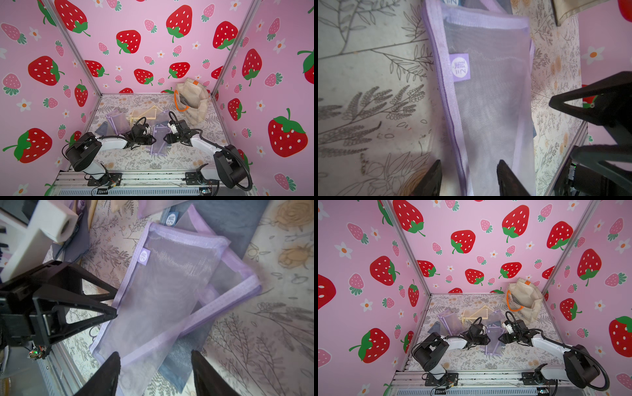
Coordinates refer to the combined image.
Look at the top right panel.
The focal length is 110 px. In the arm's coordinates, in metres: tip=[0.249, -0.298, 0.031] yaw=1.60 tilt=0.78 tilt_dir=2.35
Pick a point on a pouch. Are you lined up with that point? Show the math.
Pouch: at (487, 101)
Where the gripper would land if it went straight down: (466, 159)
Offset right in the picture ≈ 0.025 m
Offset up in the picture ≈ 0.050 m
Picture right, in the arm's axes = (cos(yaw), sin(yaw)) = (cos(1.60), sin(1.60)) = (-0.029, 1.000)
Picture up, in the arm's axes = (-sin(yaw), cos(yaw)) = (-1.000, -0.029)
Move = offset right × picture right + offset up × picture up = 0.025 × (-0.029, 1.000) + 0.050 × (-1.000, -0.029) = (-0.051, 0.024) m
Goal = tip + move = (0.249, -0.298) + (-0.051, 0.024) = (0.198, -0.274) m
Length of the move = √((-0.051)² + 0.024²) = 0.056 m
Lined up (within 0.02 m)? 0.056 ≥ 0.02, so no
